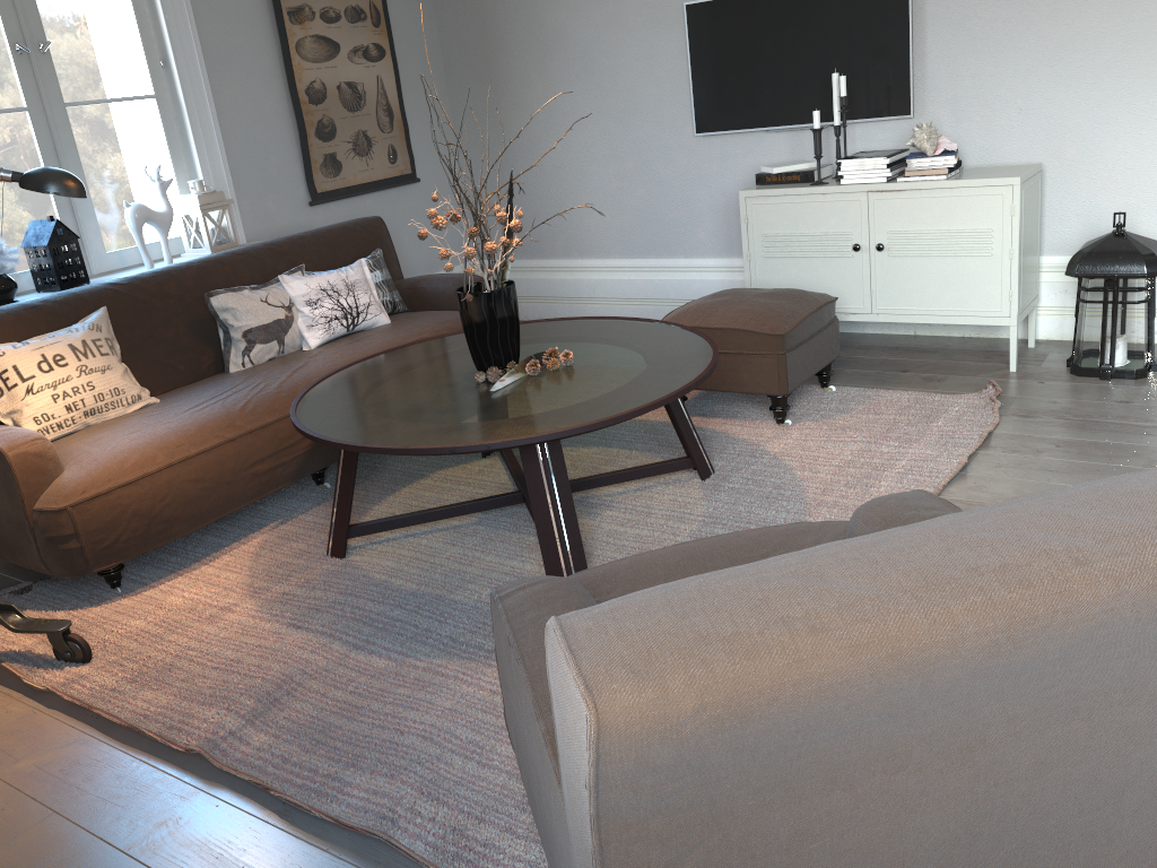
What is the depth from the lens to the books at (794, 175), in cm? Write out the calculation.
Opposite edges: (755, 175), (834, 171)
Real size parallel to the image plane ≈ 35.5 cm
Size in the image = √((834 - 755)² + (175 - 171)²) = 79 px
Focal length ≈ 1000 px
Depth = focal length · real size / size in the image = 1000 · 35.5 / 79 = 449.4 cm
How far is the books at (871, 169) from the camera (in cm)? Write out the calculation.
Opposite edges: (838, 169), (905, 167)
Real size parallel to the image plane ≈ 28.0 cm
Size in the image = √((905 - 838)² + (169 - 167)²) = 67 px
Depth = focal length · real size / size in the image = 1000 · 28.0 / 67 = 417.9 cm
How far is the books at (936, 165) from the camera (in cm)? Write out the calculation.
Opposite edges: (905, 167), (961, 166)
Real size parallel to the image plane ≈ 22.2 cm
Size in the image = √((961 - 905)² + (167 - 166)²) = 56 px
Depth = focal length · real size / size in the image = 1000 · 22.2 / 56 = 396.4 cm
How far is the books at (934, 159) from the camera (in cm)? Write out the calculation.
Opposite edges: (905, 160), (959, 158)
Real size parallel to the image plane ≈ 21.4 cm
Size in the image = √((959 - 905)² + (160 - 158)²) = 54 px
Depth = focal length · real size / size in the image = 1000 · 21.4 / 54 = 396.3 cm
